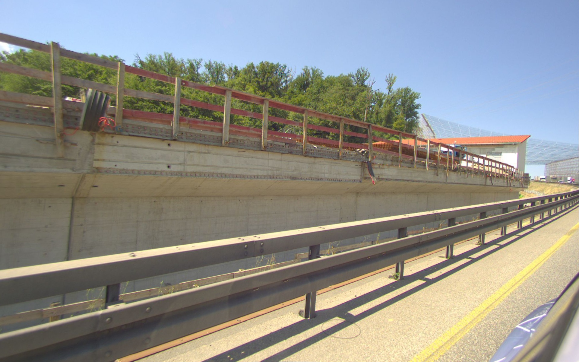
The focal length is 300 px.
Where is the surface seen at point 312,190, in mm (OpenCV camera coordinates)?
(1062, 498, 11820)

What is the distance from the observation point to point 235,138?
27.9 ft

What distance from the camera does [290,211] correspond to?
11.4m

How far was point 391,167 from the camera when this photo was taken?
14.5 m

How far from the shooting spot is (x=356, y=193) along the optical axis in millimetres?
14524

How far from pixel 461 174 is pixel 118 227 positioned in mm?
21826

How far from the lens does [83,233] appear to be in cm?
697

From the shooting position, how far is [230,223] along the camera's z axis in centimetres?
963

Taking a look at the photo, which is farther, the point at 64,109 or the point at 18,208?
the point at 18,208

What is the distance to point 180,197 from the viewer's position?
8483 mm

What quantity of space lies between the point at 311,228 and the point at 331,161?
280 centimetres

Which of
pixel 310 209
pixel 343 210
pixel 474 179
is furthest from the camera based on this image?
pixel 474 179

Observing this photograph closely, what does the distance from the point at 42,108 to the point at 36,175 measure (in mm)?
1233

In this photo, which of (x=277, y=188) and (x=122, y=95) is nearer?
(x=122, y=95)

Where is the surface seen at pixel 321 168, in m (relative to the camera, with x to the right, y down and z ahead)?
(1.31, -0.32, 10.95)

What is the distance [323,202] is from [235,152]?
17.7 feet

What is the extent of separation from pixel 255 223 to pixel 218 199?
5.56ft

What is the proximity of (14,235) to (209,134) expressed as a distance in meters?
4.57

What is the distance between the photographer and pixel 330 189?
12445 millimetres

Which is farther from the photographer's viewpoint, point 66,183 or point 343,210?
point 343,210

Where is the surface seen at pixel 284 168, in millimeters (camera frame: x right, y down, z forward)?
(-37, -278, 9758)

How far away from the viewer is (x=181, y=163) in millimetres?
7442

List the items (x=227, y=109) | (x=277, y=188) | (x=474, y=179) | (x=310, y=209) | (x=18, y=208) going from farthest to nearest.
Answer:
(x=474, y=179), (x=310, y=209), (x=277, y=188), (x=227, y=109), (x=18, y=208)
